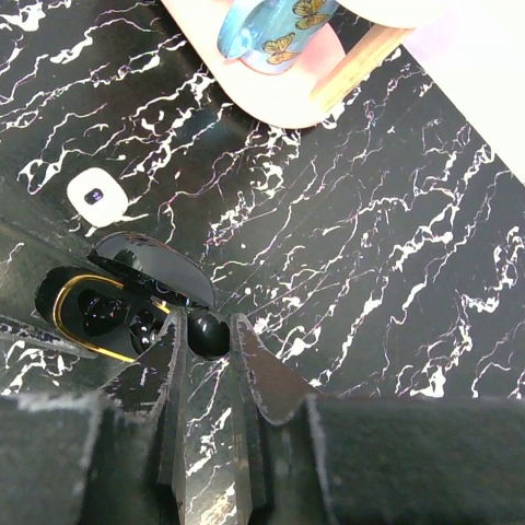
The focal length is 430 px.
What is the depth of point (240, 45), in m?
0.44
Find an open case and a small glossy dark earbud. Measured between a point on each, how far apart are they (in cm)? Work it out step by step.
Open case: pixel (96, 317), depth ≈ 14.1 cm
Small glossy dark earbud: pixel (209, 336), depth ≈ 14.1 cm
Offset across the image ≈ 3.7 cm
Depth offset = 14.1 - 14.1 = 0.0 cm
Total distance = √(offset across the image² + depth offset²) = √(3.7² + 0.0²) = 3.7 cm
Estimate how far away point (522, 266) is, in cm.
59.4
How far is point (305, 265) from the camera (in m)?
0.48
